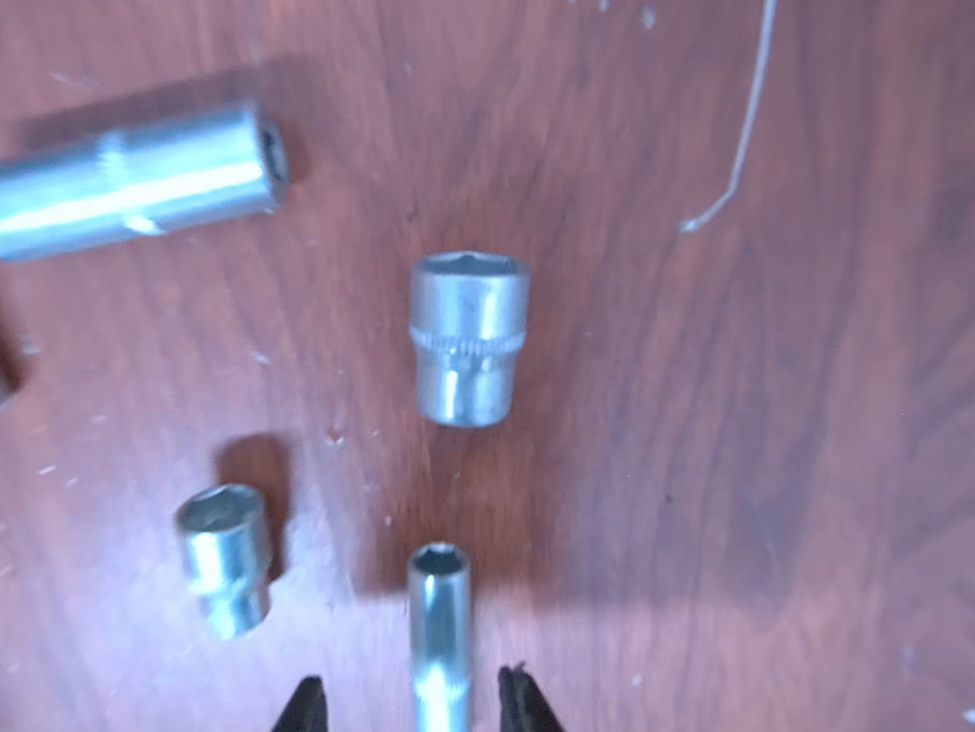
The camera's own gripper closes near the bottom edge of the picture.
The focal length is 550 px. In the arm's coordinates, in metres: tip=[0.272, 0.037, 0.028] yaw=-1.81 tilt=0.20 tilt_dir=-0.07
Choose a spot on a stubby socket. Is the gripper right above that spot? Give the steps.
Stubby socket: at (466, 289)
Where the gripper would land: (432, 666)
Error right in the image ≈ 0.005 m
Error up in the image ≈ 0.067 m
Image right, in the arm's axes = (cos(yaw), sin(yaw)) = (cos(-1.81), sin(-1.81)) = (-0.237, -0.972)
Image up, in the arm's axes = (-sin(yaw), cos(yaw)) = (0.972, -0.237)
Move = error right · image right + error up · image up = 0.005 · (-0.237, -0.972) + 0.067 · (0.972, -0.237) = (0.064, -0.021) m
Target = tip + move = (0.272, 0.037) + (0.064, -0.021) = (0.336, 0.016) m
Length of the move = √(0.064² + (-0.021)²) = 0.067 m
Lined up (within 0.02 m)? 0.067 ≥ 0.02, so no
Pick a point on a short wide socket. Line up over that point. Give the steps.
Short wide socket: at (220, 522)
Where the gripper would land: (432, 666)
Error right in the image ≈ -0.036 m
Error up in the image ≈ 0.029 m
Image right, in the arm's axes = (cos(yaw), sin(yaw)) = (cos(-1.81), sin(-1.81)) = (-0.237, -0.972)
Image up, in the arm's axes = (-sin(yaw), cos(yaw)) = (0.972, -0.237)
Move = error right · image right + error up · image up = -0.036 · (-0.237, -0.972) + 0.029 · (0.972, -0.237) = (0.037, 0.028) m
Target = tip + move = (0.272, 0.037) + (0.037, 0.028) = (0.309, 0.065) m
Length of the move = √(0.037² + 0.028²) = 0.046 m
Lined up before moving (within 0.02 m)? 0.046 ≥ 0.02, so no
